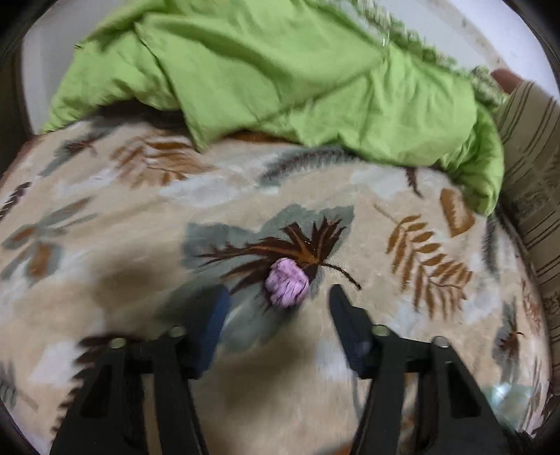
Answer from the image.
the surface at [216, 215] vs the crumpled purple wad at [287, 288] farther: the surface at [216, 215]
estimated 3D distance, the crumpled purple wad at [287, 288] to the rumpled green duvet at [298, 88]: 252 mm
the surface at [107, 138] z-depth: 203 mm
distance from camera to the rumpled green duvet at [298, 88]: 238 mm
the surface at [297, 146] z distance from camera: 267 mm
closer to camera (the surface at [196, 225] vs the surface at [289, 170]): the surface at [196, 225]
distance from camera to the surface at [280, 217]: 178 mm
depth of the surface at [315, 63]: 218 mm
